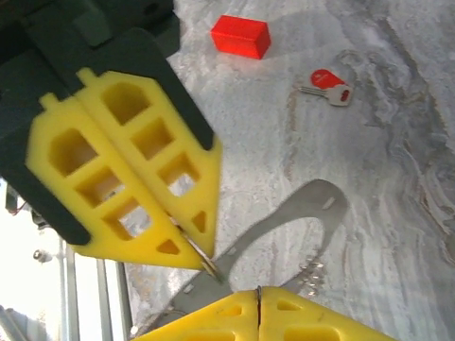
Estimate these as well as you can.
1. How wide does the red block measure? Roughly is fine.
4 centimeters.
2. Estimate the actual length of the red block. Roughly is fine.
7 centimeters.
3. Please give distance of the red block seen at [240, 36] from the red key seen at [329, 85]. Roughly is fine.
11 centimeters.
